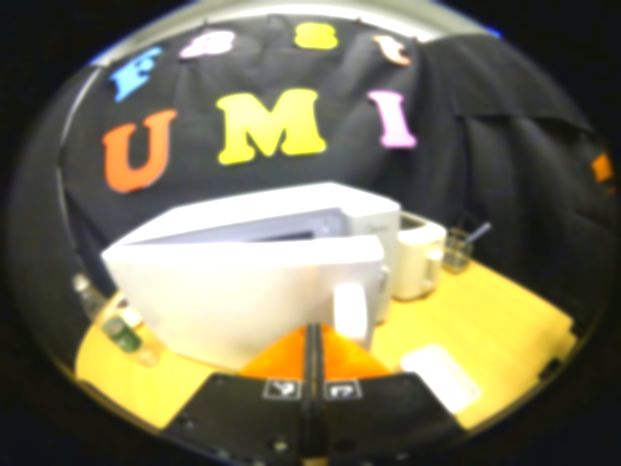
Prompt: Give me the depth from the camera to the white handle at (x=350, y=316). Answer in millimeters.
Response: 128

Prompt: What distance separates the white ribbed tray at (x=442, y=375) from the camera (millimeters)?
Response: 175

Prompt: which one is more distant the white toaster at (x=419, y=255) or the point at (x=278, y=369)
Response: white toaster at (x=419, y=255)

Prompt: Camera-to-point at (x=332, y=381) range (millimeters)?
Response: 65

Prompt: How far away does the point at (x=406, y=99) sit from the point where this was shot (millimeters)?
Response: 618

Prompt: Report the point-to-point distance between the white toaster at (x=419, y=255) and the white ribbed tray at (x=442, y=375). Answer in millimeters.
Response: 236

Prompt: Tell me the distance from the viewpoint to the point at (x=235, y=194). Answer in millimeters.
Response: 608

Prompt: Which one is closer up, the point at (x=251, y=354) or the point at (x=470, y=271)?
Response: point at (x=251, y=354)

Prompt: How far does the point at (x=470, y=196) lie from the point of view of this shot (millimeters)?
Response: 742

